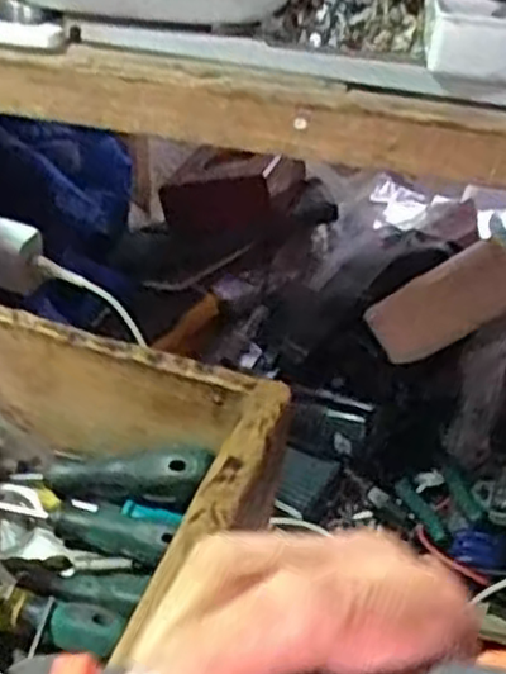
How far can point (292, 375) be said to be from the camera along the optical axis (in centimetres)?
80.2

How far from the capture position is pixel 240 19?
1.609 feet

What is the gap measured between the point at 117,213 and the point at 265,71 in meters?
0.464

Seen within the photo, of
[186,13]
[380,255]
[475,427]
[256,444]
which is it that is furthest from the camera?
[380,255]

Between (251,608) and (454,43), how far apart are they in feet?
1.081

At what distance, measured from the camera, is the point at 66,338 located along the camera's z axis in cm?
45.0

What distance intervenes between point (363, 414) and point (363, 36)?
30.3 cm

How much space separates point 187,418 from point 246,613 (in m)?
0.261

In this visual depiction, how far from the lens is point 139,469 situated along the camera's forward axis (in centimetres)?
45.2

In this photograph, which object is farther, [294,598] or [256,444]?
[256,444]

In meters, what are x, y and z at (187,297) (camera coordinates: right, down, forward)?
(-0.063, -0.037, 0.875)

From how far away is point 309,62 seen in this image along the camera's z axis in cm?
48.0

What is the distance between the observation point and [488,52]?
1.477 ft

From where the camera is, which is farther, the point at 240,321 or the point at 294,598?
the point at 240,321

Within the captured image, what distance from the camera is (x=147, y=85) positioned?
48.0cm

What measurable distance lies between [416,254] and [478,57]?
412 mm

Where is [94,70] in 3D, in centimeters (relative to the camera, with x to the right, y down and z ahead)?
(-8.3, -13.7, 48.6)

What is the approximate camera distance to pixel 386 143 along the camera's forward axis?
0.468 metres

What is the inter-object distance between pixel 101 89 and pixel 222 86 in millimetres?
64

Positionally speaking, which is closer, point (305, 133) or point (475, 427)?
point (305, 133)

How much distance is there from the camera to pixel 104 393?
0.459 metres

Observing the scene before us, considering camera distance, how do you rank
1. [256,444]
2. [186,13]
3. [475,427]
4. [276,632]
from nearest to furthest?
1. [276,632]
2. [256,444]
3. [186,13]
4. [475,427]

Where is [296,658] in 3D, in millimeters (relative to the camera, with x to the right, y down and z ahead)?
(10, 72, 196)
